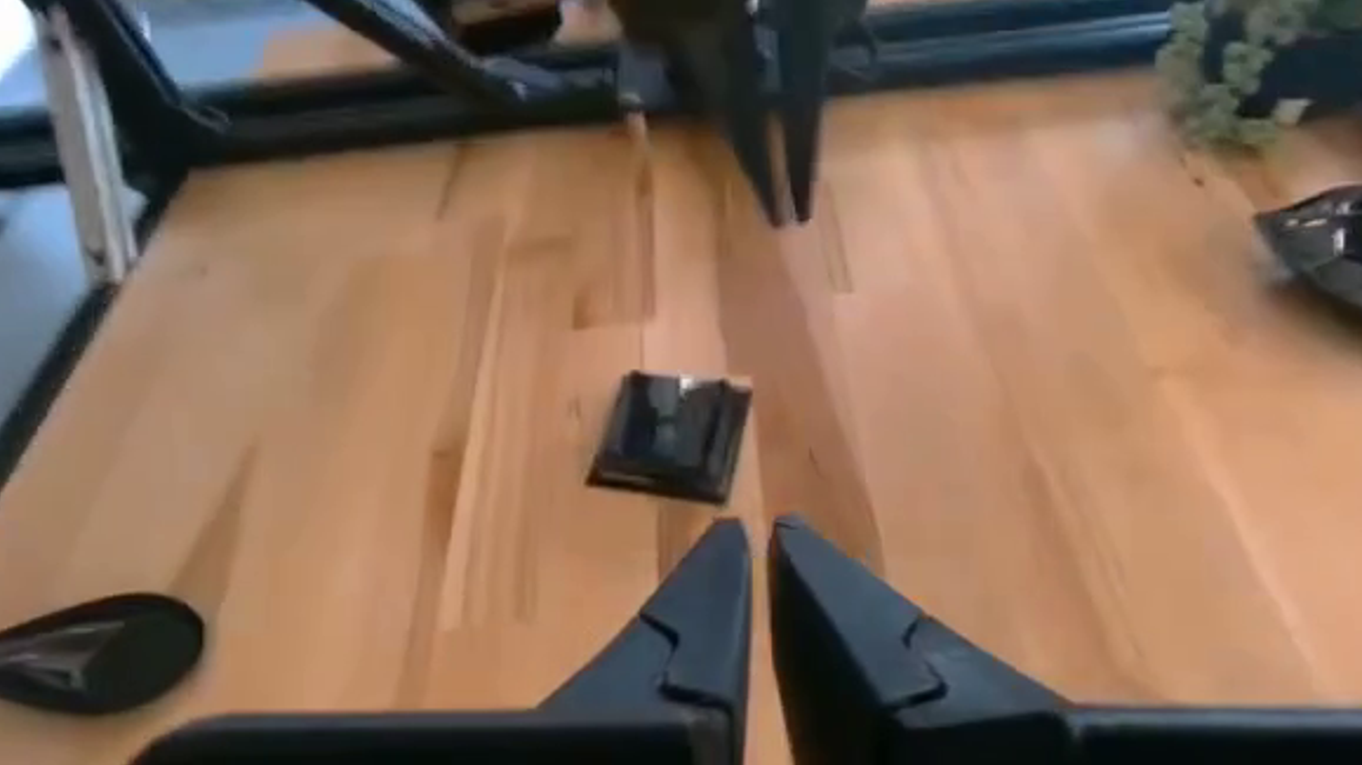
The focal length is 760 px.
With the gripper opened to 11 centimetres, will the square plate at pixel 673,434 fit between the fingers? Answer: yep
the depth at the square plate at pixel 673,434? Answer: about 0.339 metres
